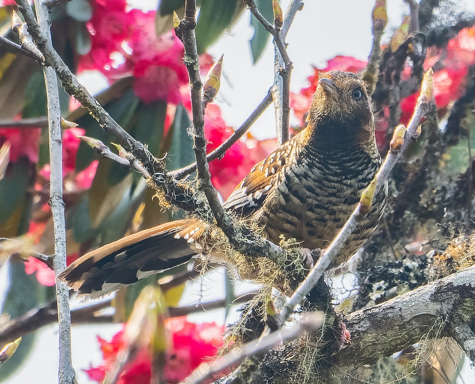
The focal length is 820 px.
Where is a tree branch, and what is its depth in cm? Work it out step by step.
Pixel: (229, 139)
Edges: (176, 177), (271, 101)
Span in pixels = √((271 - 176)² + (177 - 101)²) = 122 px
Real span ≈ 9.6 cm
Distance = focal length · real span / span in pixels = 820 · 9.6 / 122 = 64.5 cm
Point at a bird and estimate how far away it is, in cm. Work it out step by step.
Pixel: (268, 196)
Edges: (78, 293), (375, 139)
Span in pixels = √((375 - 78)² + (293 - 139)²) = 335 px
Real span ≈ 29.0 cm
Distance = focal length · real span / span in pixels = 820 · 29.0 / 335 = 71.0 cm
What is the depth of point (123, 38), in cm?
71.5
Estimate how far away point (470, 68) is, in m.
0.774
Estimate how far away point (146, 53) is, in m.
0.712
